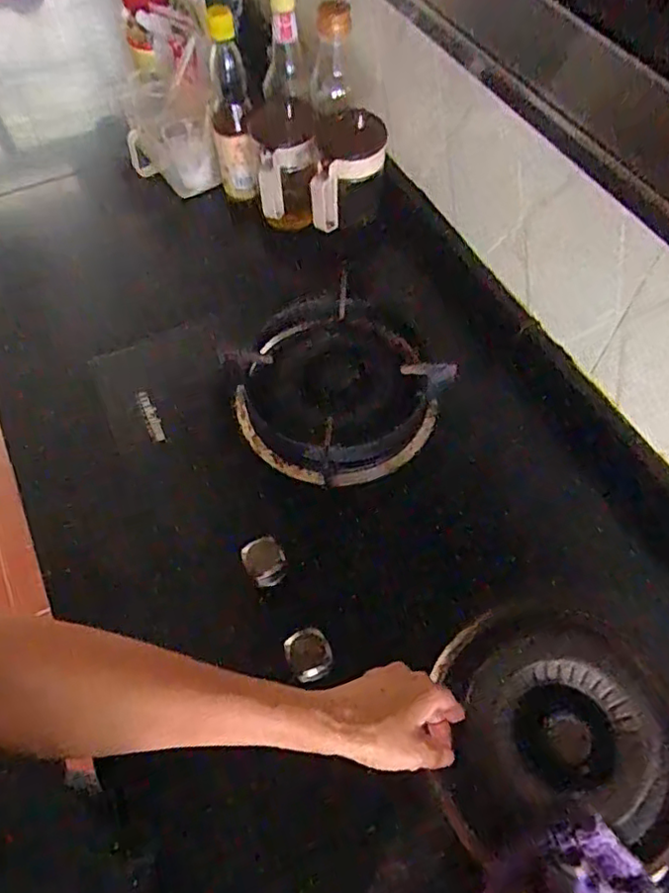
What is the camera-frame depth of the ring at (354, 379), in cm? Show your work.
Edges: (263, 327), (415, 456)
Real size across the line of sight: about 21.9 cm
Apparent size = sqrt((415 - 263)^2 + (456 - 327)^2) = 199 px
Focal length: about 610 px
Depth = focal length * real size / apparent size = 610 * 21.9 / 199 = 67.1 cm
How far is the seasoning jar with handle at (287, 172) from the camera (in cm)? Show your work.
Edges: (278, 96), (292, 231)
Real size across the line of sight: about 18.0 cm
Apparent size = sqrt((292 - 278)^2 + (231 - 96)^2) = 136 px
Depth = focal length * real size / apparent size = 610 * 18.0 / 136 = 80.7 cm
